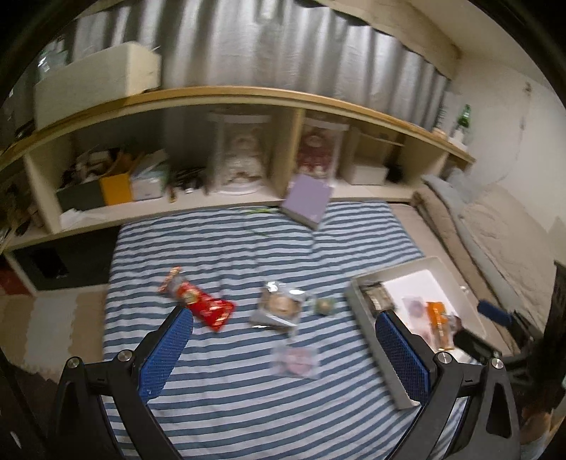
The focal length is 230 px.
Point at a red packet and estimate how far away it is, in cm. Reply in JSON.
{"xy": [202, 304], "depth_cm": 35.8}
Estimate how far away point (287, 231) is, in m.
0.534
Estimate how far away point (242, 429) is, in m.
0.241
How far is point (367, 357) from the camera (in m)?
0.367
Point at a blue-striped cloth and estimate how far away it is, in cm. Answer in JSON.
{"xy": [226, 396], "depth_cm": 27.0}
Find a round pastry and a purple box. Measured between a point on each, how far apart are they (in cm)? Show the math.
Round pastry: at (279, 306), depth ≈ 37.9 cm
Purple box: at (307, 202), depth ≈ 57.6 cm
Difference in the image plane ≈ 22.6 cm
Depth difference = 57.6 - 37.9 = 19.7 cm
Total distance = √(difference in the image plane² + depth difference²) = √(22.6² + 19.7²) = 30.0 cm
